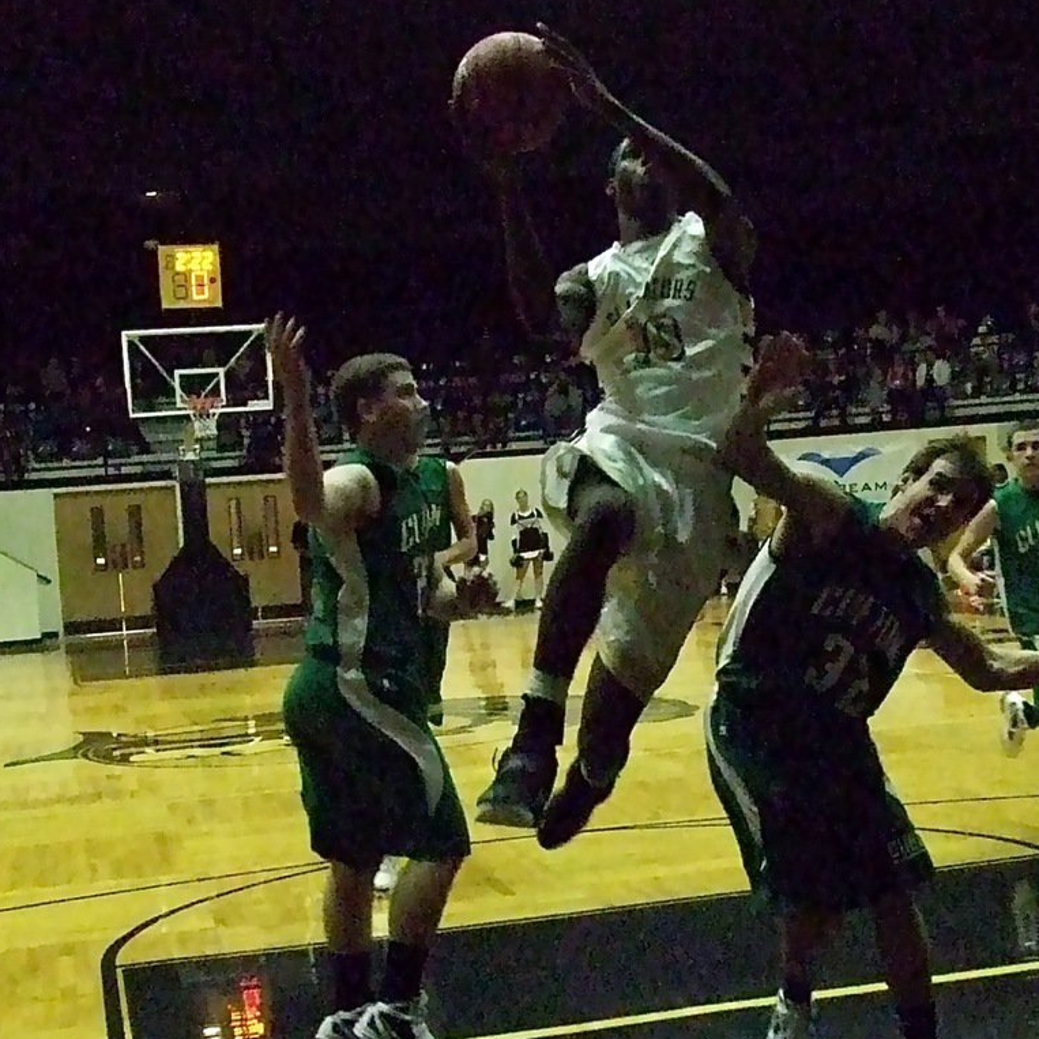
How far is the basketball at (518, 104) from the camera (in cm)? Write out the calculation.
Edges: (510, 32), (510, 159)
Actual span ≈ 24.0 cm
Span in pixels = 159 - 32 = 127 px
Focal length ≈ 1800 px
Depth = focal length · actual span / span in pixels = 1800 · 24.0 / 127 = 340.2 cm
